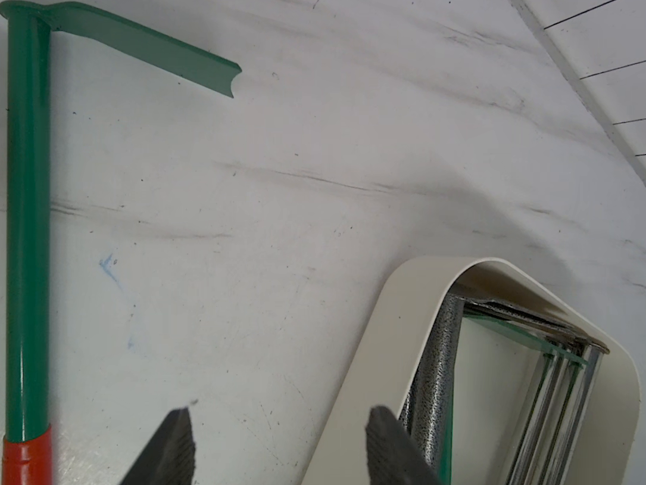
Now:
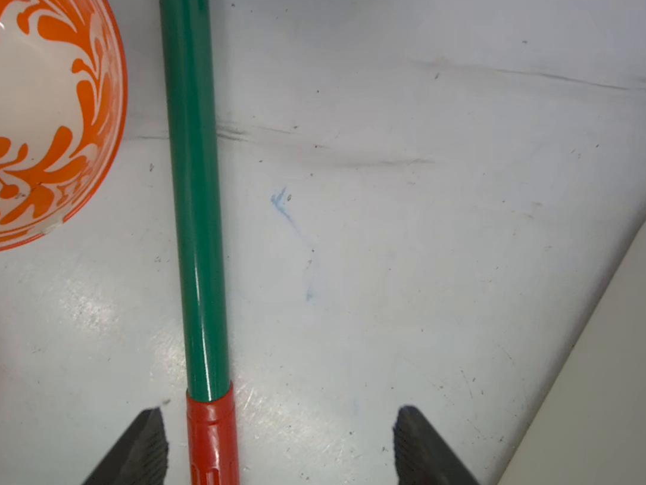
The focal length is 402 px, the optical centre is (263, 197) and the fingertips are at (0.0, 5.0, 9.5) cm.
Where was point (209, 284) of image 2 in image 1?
[32, 333]
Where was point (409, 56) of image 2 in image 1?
[214, 158]
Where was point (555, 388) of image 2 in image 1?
[332, 415]
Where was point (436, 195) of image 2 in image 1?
[235, 262]
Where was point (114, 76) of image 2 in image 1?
out of view
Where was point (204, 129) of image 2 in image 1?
[38, 205]
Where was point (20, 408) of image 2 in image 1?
out of view
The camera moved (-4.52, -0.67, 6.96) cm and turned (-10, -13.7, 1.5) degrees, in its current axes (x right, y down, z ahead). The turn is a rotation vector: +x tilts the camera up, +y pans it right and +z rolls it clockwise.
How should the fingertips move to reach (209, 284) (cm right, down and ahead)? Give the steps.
In image 1: (32, 333)
Lens distortion: small
Corrected for the turn = (32, 333) rotated by (10, 13.7, -1.5) degrees = (155, 253)
Shift in x = 155 - 209 = -54 px
Pixels from centre = 155 - 263 = -108 px
Depth = (focal length × move right - pixels from centre × move ahead) / shift = (402 × (-4.52) - (-108) × 6.96) / (-54) = (-1817.04 - (-751.68)) / (-54) = -1065.36 / (-54) = 19.7 cm
Right of the camera ≈ -2.7 cm
Down from the camera ≈ 4.0 cm
Offset = (right, down, depth) - fingertips = (-2.7, 4.0, 19.7) - (0.0, 5.0, 9.5) = (-2.7, -1.0, 10.2) cm
Between the fingers? no
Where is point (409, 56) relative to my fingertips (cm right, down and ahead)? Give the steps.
In image 1: (214, 158)
Lens distortion: small
Corrected for the turn = (214, 158) rotated by (10, 13.7, -1.5) degrees = (309, 85)
Shift in x = 309 - 409 = -100 px
Pixels from centre = 309 - 263 = 46 px
Depth = (focal length × move right - pixels from centre × move ahead) / shift = (402 × (-4.52) - 46 × 6.96) / (-100) = (-1817.04 - 320.16) / (-100) = -2137.2 / (-100) = 21.4 cm
Right of the camera ≈ 7.8 cm
Down from the camera ≈ -7.1 cm
Offset = (right, down, depth) - fingertips = (7.8, -7.1, 21.4) - (0.0, 5.0, 9.5) = (7.8, -12.1, 11.9) cm
Between the fingers? no
